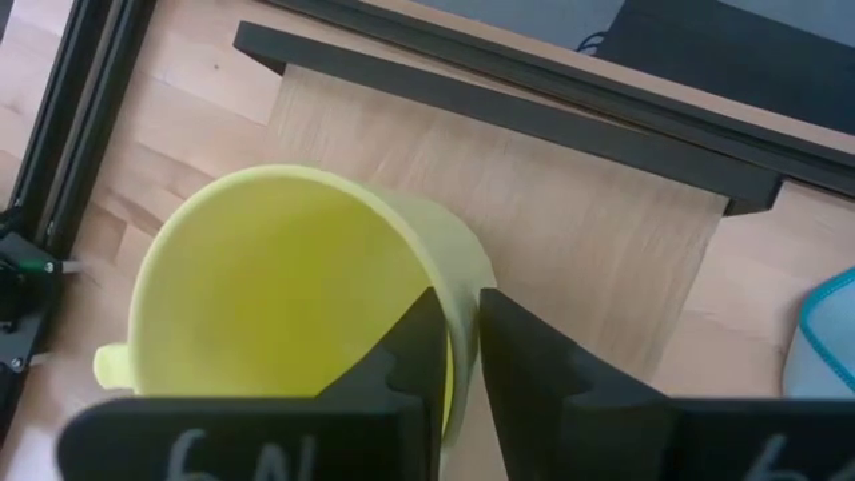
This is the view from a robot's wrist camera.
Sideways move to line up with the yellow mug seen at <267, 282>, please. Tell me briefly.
Best guess: 6.2 cm left.
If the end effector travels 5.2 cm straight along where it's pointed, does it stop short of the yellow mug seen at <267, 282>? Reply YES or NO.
NO
